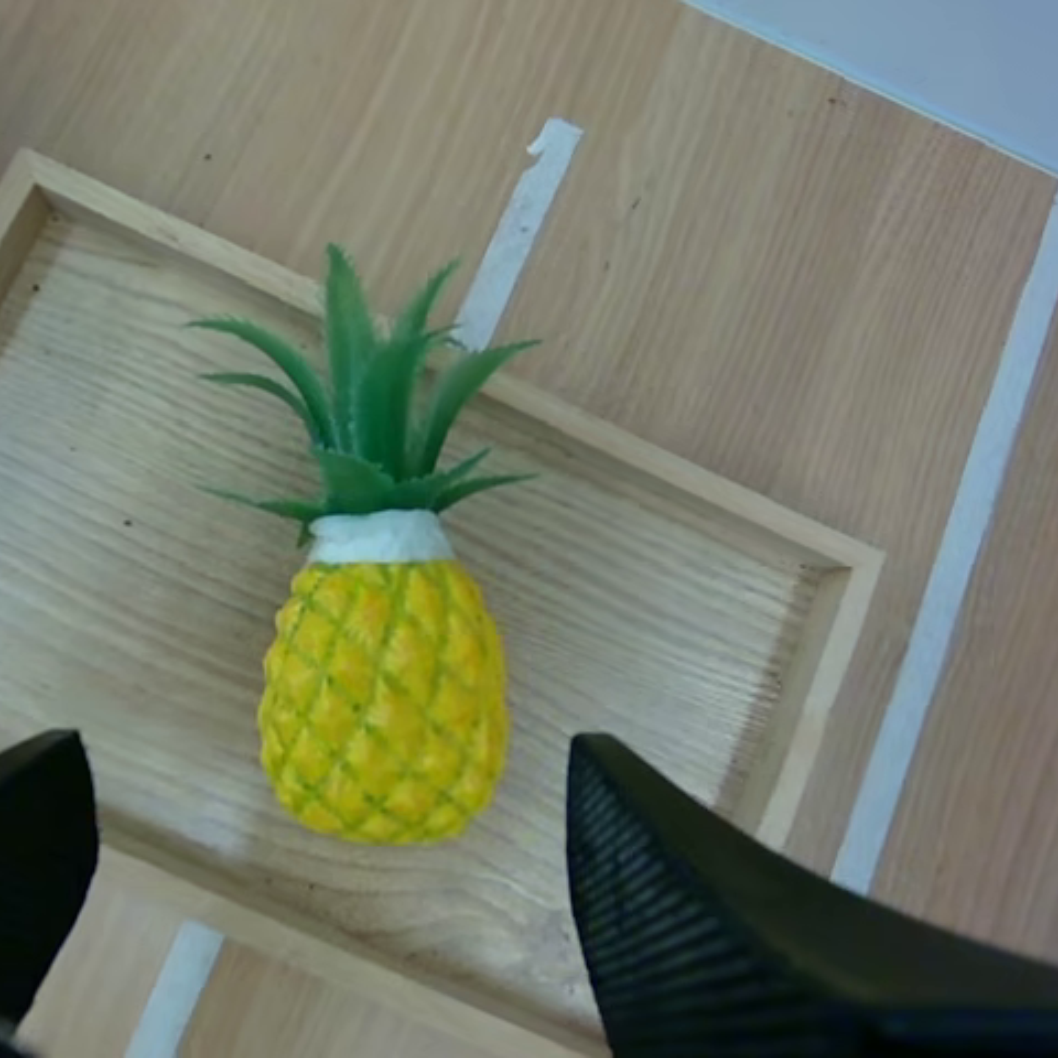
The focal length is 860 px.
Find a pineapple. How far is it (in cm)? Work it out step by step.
Position in the image: (384, 721)
Opposite edges: (330, 834), (364, 299)
Size in the image = sqrt((364 - 330)^2 + (834 - 299)^2) = 536 px
Physical size ≈ 11.6 cm
Distance from the camera = focal length * physical size / size in the image = 860 * 11.6 / 536 = 18.6 cm
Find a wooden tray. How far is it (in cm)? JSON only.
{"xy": [12, 567], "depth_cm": 22.7}
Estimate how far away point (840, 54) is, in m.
0.270
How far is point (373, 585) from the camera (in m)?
0.182
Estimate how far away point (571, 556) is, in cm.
24.0
